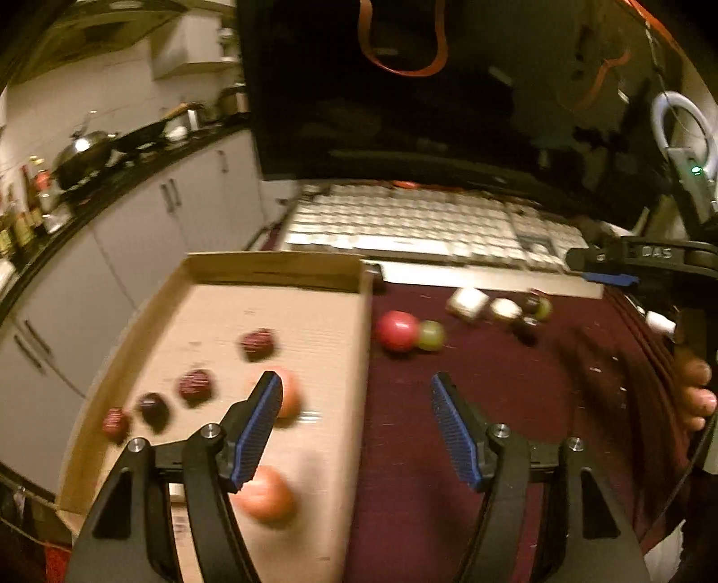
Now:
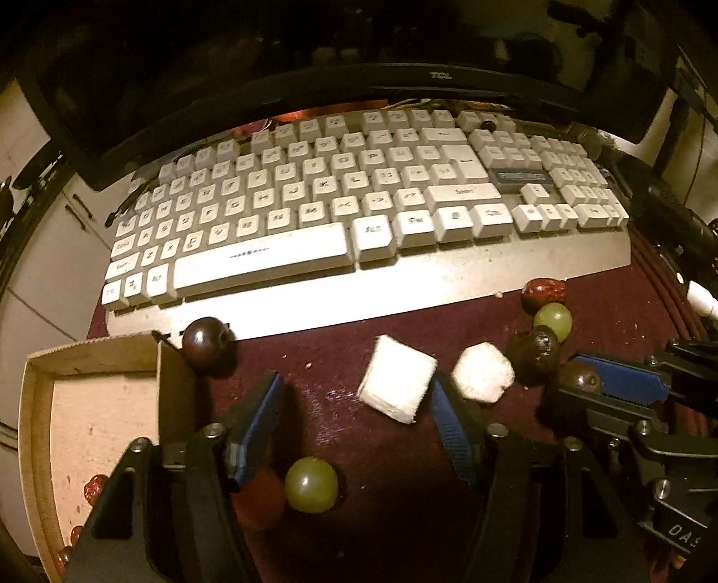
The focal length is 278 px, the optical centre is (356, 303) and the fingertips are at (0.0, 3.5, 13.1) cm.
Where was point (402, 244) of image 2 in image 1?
[472, 258]
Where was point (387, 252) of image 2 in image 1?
[465, 259]
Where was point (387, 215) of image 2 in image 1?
[467, 244]
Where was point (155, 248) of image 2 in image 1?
[335, 225]
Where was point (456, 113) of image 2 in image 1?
[504, 203]
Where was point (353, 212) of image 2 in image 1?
[450, 239]
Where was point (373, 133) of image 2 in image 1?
[459, 205]
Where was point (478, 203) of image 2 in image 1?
[508, 248]
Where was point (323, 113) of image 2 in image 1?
[427, 187]
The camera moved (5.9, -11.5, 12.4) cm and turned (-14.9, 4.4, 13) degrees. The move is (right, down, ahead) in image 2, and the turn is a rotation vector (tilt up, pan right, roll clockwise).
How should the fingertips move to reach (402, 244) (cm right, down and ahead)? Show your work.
In image 1: (472, 258)
Lens distortion: too large to triangulate
Estimated depth ≈ 14.1 cm
Right of the camera = (x - centre x) · depth / focal length = (402 - 356) · 14.1 / 278 = 2.3 cm
Down from the camera = (y - centre y) · depth / focal length = (244 - 303) · 14.1 / 278 = -3.0 cm
Offset = (right, down, depth) - fingertips = (2.3, -3.0, 14.1) - (0.0, 3.5, 13.1) = (2.3, -6.5, 1.0) cm
Would closing now pinch that exact spot? no
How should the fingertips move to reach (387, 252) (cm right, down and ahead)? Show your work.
In image 1: (465, 259)
Lens distortion: too large to triangulate
Estimated depth ≈ 13.9 cm
Right of the camera = (x - centre x) · depth / focal length = (387 - 356) · 13.9 / 278 = 1.6 cm
Down from the camera = (y - centre y) · depth / focal length = (252 - 303) · 13.9 / 278 = -2.5 cm
Offset = (right, down, depth) - fingertips = (1.6, -2.5, 13.9) - (0.0, 3.5, 13.1) = (1.6, -6.0, 0.8) cm
Would closing now pinch that exact spot? no
